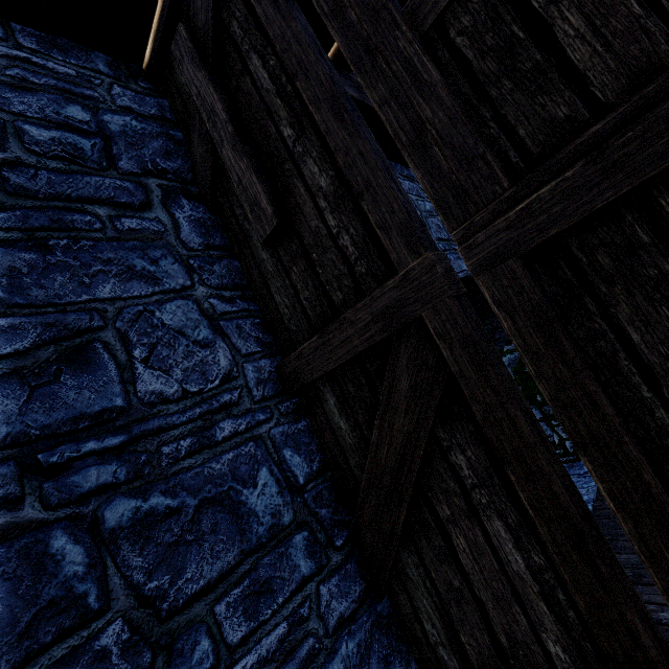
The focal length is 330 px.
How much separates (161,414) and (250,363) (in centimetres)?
62

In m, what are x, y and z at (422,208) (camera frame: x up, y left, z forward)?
(2.10, -1.47, 5.58)

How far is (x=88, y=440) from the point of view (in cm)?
151

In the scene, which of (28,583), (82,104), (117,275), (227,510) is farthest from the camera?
(82,104)

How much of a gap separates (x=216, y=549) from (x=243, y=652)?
0.44 m

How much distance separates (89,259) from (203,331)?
71cm

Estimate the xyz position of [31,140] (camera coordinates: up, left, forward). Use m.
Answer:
(1.14, 1.77, 1.96)

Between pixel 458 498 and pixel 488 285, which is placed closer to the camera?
pixel 488 285

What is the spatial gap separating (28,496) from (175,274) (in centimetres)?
133

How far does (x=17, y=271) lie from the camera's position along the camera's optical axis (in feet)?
5.34

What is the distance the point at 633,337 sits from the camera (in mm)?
1100

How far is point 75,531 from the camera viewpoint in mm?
1357

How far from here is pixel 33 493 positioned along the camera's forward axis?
1.33 meters

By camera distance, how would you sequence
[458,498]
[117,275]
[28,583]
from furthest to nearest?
1. [117,275]
2. [458,498]
3. [28,583]

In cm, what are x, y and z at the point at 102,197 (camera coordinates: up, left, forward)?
(85, 144, 208)

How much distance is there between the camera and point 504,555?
1524mm

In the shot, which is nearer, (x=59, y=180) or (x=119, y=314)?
(x=119, y=314)

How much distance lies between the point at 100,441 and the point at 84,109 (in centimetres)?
225

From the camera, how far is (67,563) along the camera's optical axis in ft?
4.28

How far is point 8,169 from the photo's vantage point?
71.2 inches

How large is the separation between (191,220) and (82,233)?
0.71 metres

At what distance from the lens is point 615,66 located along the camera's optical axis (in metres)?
0.99
